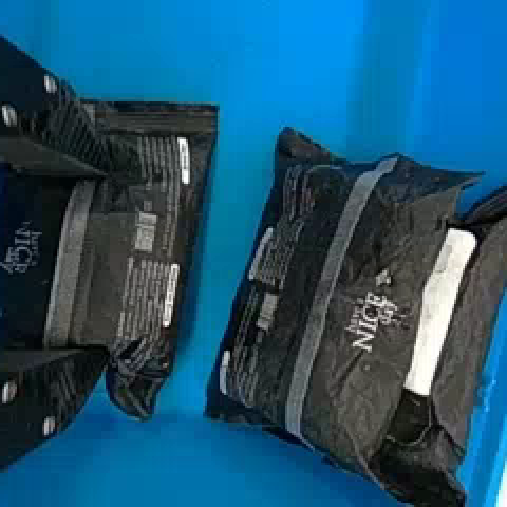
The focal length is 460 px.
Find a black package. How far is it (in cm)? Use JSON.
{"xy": [358, 341], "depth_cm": 16.4}
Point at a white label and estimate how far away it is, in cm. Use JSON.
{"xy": [459, 246], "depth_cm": 16.8}
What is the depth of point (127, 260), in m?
0.177
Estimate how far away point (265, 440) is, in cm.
21.0
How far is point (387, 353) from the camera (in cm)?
16.3
